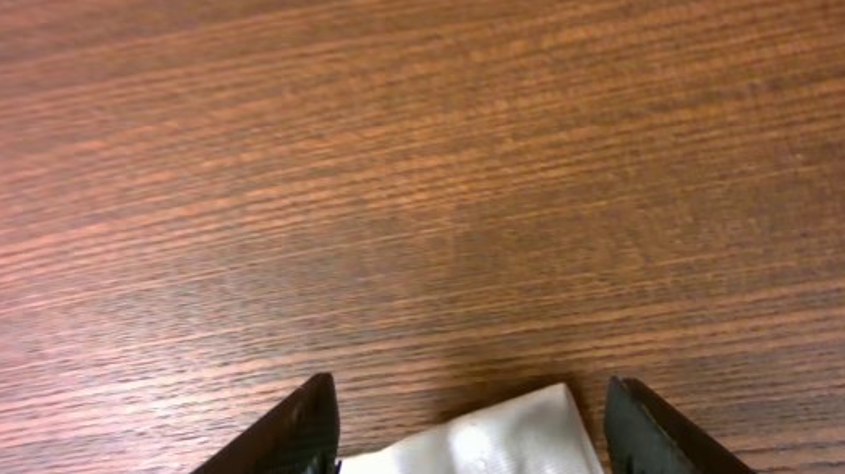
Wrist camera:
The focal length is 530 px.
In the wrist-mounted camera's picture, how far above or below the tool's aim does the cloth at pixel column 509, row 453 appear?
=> down: 2.1 cm
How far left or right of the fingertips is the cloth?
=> right: 0.5 cm
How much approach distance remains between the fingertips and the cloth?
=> roughly 0.7 cm
